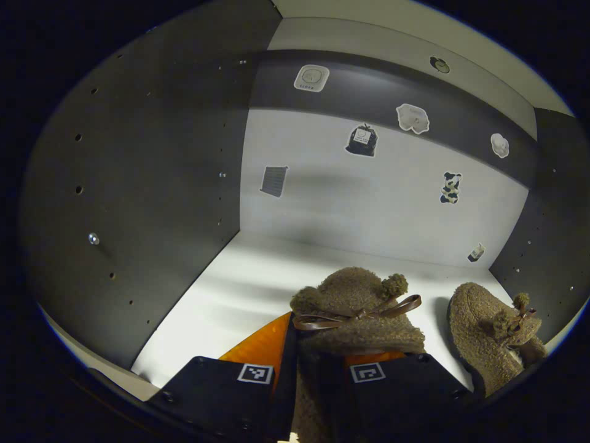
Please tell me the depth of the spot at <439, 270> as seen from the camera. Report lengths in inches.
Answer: 10.3 in
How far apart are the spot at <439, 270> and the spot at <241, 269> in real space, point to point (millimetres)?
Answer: 317 mm
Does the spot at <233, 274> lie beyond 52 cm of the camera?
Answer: no
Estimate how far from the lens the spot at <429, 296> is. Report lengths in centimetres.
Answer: 20.6 cm
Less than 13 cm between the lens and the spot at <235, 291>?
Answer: no
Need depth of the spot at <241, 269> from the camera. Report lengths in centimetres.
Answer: 23.3 cm
